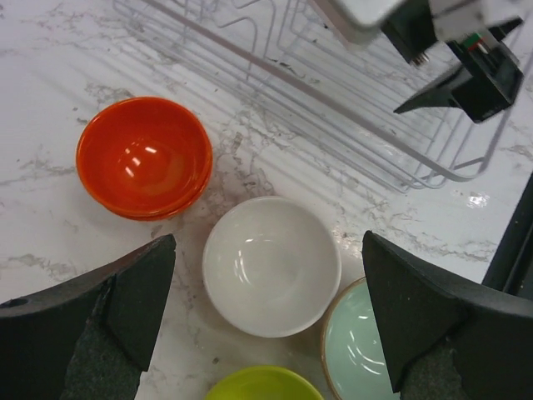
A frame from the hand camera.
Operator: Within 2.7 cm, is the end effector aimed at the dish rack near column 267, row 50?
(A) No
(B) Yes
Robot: (A) No
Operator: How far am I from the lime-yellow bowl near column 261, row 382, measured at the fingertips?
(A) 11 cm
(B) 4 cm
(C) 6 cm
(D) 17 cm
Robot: (D) 17 cm
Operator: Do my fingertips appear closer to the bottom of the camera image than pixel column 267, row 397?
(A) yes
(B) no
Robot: (B) no
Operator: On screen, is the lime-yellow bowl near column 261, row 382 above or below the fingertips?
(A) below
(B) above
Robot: (A) below
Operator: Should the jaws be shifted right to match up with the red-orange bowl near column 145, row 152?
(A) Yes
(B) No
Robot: (B) No
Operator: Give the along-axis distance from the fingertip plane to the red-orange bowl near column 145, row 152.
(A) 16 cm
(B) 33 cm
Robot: (A) 16 cm
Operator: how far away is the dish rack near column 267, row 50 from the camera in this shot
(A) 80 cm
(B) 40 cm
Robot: (B) 40 cm
